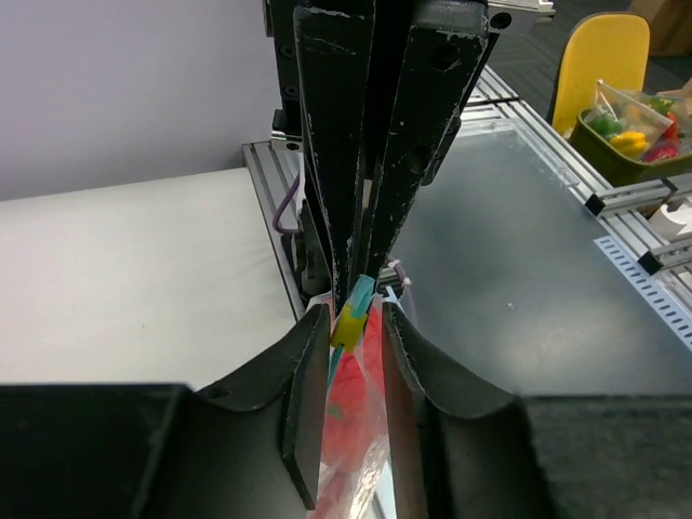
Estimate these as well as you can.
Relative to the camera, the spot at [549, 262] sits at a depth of six hundred eight millimetres.
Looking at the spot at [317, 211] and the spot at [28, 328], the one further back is the spot at [28, 328].
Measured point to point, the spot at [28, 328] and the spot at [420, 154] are five hundred thirteen millimetres apart.
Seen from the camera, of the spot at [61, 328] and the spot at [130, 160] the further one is the spot at [130, 160].
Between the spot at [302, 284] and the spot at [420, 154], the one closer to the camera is the spot at [420, 154].
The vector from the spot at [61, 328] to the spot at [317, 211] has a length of four hundred twenty-eight millimetres.
